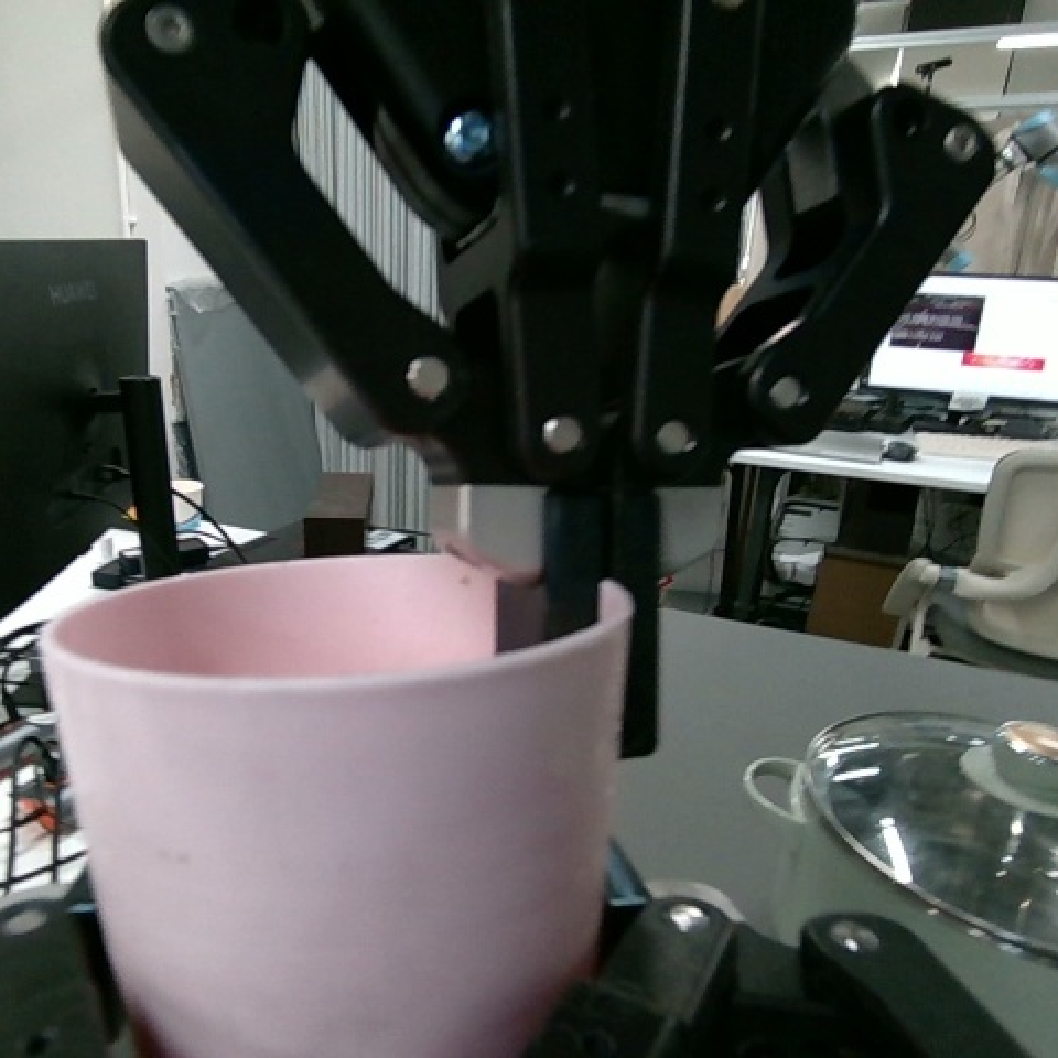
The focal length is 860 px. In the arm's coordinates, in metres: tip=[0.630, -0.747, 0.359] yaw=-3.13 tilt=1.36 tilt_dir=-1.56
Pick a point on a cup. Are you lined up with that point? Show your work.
Cup: at (347, 796)
Spot straight below the gripper: (365, 861)
Error right in the picture: about 0.002 m
Error up in the picture: about -0.064 m (as if seen from straight overhead; perspective puts the point's pixel above the landing spot)
Picture right, in the arm's axes = (cos(yaw), sin(yaw)) = (cos(-3.13), sin(-3.13)) = (-1.000, -0.012)
Picture up, in the arm's axes = (-sin(yaw), cos(yaw)) = (0.012, -1.000)
Move = error right * picture right + error up * picture up = 0.002 * (-1.000, -0.012) + (-0.064) * (0.012, -1.000) = (-0.003, 0.064) m
Goal = tip + move = (0.630, -0.747) + (-0.003, 0.064) = (0.627, -0.683) m
Length of the move = sqrt((-0.003)^2 + 0.064^2) = 0.064 m
Lined up (within 0.02 m)? 0.064 >= 0.02, so no
